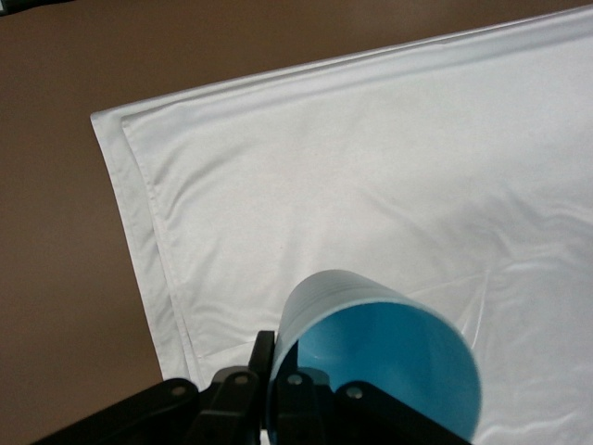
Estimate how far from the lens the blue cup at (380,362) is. The distance from the camera to the blue cup at (380,362) is 196 millimeters.
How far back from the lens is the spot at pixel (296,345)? The distance between the camera and the spot at pixel (296,345) comes out to 150 millimeters.
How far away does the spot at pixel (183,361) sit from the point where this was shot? Measured from the camera, the spot at pixel (183,361) is 518 millimeters away.
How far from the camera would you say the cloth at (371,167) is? In camera coordinates, the cloth at (371,167) has a depth of 513 millimeters.
